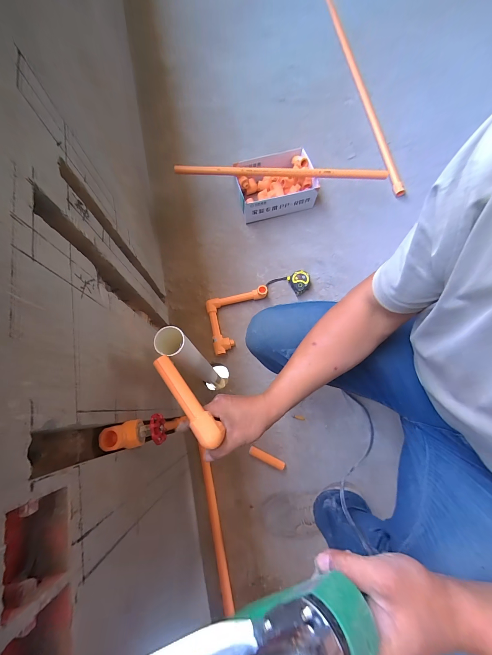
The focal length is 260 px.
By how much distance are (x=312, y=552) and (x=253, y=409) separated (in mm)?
562

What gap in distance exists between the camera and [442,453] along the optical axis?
44.0 centimetres

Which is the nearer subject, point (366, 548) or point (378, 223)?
point (366, 548)

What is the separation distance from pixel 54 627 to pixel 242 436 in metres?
0.266

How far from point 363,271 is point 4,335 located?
0.987m

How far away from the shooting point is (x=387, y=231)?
1008 millimetres

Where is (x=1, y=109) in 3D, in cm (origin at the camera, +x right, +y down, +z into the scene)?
(-28.9, -25.5, 29.0)

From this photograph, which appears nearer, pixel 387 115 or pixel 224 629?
pixel 224 629

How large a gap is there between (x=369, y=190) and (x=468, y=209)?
37.95 inches

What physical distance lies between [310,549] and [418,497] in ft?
1.504

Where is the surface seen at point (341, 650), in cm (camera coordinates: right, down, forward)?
(5.6, 19.3, 15.0)

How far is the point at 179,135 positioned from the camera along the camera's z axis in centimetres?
113.7

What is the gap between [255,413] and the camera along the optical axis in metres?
0.397

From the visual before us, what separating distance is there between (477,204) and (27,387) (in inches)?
17.29

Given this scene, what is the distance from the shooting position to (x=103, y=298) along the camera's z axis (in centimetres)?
43.3

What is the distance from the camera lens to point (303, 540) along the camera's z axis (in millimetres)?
678

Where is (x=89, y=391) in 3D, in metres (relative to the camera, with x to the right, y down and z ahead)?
(-0.217, 0.089, 0.335)

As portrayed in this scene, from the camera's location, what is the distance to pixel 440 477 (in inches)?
15.70

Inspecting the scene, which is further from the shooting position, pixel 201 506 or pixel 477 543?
pixel 201 506

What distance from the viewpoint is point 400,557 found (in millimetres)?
232

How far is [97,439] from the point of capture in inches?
14.57

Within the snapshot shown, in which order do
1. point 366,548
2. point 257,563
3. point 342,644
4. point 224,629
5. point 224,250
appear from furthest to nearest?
1. point 224,250
2. point 257,563
3. point 366,548
4. point 224,629
5. point 342,644

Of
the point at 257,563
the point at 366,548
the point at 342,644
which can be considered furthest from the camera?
the point at 257,563
